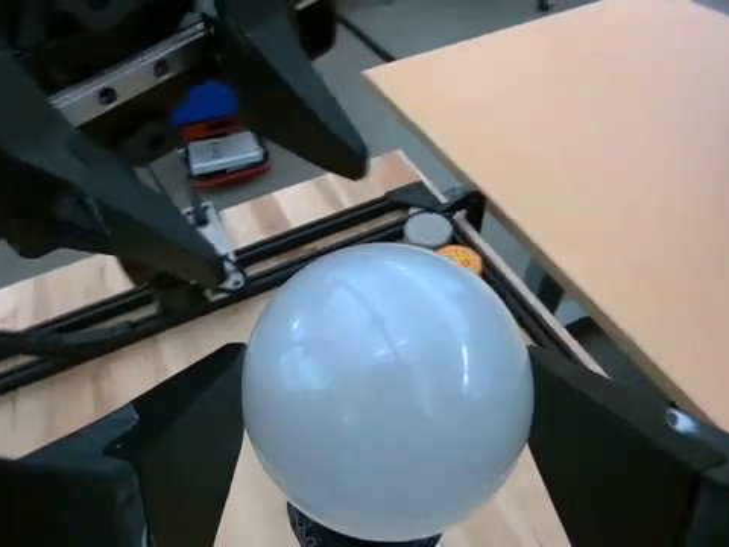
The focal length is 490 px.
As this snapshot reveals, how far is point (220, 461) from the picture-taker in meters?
0.083

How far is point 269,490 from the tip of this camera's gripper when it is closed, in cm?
43.3

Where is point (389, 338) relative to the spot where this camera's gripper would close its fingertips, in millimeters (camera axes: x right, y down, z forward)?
(0, -8, -21)

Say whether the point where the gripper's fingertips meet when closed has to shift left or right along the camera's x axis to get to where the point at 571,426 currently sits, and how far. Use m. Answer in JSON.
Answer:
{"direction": "right", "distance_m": 0.030}

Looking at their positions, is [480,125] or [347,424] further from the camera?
[480,125]

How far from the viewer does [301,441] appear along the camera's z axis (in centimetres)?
8.8

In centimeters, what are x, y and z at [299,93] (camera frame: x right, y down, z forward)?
(-1.9, -5.1, 14.0)

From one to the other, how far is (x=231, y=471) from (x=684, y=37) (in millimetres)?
1208

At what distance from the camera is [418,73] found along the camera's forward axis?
37.82 inches

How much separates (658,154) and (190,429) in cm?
85.4

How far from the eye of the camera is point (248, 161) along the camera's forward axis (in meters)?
2.049

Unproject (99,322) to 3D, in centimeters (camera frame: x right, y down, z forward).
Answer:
(-34.2, 6.4, 61.3)

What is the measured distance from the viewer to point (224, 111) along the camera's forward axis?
6.050 feet

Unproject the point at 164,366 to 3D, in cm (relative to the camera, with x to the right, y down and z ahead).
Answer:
(-24.2, 11.3, 58.0)

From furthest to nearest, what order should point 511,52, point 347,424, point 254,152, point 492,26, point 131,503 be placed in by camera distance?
point 492,26 → point 254,152 → point 511,52 → point 347,424 → point 131,503

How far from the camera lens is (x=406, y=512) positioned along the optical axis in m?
0.088

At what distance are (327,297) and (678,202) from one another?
74.0cm

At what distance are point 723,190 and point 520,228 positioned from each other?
289 mm

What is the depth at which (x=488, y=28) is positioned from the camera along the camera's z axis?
290.4cm

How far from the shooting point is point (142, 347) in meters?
0.599

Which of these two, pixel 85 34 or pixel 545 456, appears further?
pixel 85 34

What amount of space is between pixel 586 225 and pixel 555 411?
2.107ft

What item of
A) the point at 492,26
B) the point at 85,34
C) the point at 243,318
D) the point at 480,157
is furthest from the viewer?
the point at 492,26

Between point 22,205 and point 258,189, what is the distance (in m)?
2.012

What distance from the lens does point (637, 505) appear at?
70mm

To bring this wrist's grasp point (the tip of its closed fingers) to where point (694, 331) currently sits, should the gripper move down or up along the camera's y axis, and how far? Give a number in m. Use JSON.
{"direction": "down", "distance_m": 0.045}

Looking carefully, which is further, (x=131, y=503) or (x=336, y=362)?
(x=336, y=362)
